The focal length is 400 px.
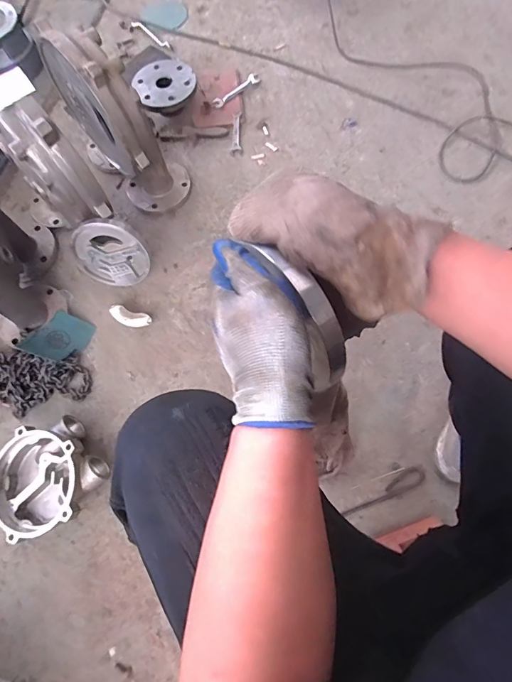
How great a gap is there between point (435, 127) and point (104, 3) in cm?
121.1

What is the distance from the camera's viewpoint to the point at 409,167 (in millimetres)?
1055

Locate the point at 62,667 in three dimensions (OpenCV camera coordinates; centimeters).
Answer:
(-35.2, 59.6, 72.4)

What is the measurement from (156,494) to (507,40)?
5.181ft

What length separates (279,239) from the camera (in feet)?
1.11

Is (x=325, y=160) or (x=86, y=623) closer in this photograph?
(x=86, y=623)

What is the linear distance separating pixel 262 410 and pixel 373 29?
1478 millimetres

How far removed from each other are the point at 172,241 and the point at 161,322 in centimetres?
22.7

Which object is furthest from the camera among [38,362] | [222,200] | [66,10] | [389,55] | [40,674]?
[66,10]

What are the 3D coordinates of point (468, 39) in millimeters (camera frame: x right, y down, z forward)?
(652, -927, 1220)

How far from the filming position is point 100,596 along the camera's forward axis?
0.77m

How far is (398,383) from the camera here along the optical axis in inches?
35.42

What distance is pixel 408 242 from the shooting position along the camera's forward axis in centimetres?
30.2

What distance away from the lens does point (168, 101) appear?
1.10 m

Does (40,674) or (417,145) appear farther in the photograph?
(417,145)

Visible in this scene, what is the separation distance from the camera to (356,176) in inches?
40.68

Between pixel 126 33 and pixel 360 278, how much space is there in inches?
58.44

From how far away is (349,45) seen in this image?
4.068 feet

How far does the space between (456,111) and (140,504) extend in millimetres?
1305

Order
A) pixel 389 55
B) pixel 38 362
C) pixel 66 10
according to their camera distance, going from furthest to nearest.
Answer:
1. pixel 66 10
2. pixel 389 55
3. pixel 38 362

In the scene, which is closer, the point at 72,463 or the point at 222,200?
the point at 72,463

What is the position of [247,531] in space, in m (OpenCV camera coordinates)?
(-0.005, 0.125, 0.261)

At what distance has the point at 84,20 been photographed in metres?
1.37
